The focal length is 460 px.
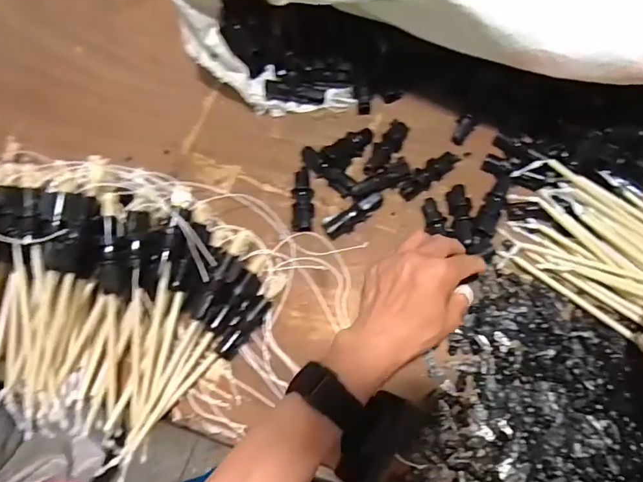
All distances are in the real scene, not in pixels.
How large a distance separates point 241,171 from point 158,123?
112 mm

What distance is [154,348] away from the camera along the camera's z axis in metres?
0.424

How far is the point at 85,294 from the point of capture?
1.460 ft

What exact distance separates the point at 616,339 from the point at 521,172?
184mm

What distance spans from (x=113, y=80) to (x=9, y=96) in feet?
0.384

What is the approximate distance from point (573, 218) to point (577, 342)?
11.9cm

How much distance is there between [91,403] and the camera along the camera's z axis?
1.388ft

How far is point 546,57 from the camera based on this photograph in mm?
351

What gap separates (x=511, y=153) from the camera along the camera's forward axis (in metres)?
0.465

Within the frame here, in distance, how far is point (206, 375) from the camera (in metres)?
0.432

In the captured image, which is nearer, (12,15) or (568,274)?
(568,274)

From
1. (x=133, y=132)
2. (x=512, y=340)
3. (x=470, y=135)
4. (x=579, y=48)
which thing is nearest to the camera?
(x=579, y=48)

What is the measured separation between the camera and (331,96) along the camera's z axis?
530 mm

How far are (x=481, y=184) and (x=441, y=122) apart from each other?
0.275 feet

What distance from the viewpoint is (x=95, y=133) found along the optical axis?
54.5cm

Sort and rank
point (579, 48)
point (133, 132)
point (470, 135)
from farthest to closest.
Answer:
point (133, 132) → point (470, 135) → point (579, 48)

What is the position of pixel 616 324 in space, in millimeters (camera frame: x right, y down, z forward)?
(273, 77, 386)

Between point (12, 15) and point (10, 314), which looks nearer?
point (10, 314)

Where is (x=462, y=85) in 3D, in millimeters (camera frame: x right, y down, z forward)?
(156, -169, 493)

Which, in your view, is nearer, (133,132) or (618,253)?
(618,253)

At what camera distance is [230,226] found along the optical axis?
1.589ft

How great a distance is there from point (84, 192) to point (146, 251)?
0.225ft

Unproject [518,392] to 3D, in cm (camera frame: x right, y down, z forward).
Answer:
(17.7, 13.6, 38.3)
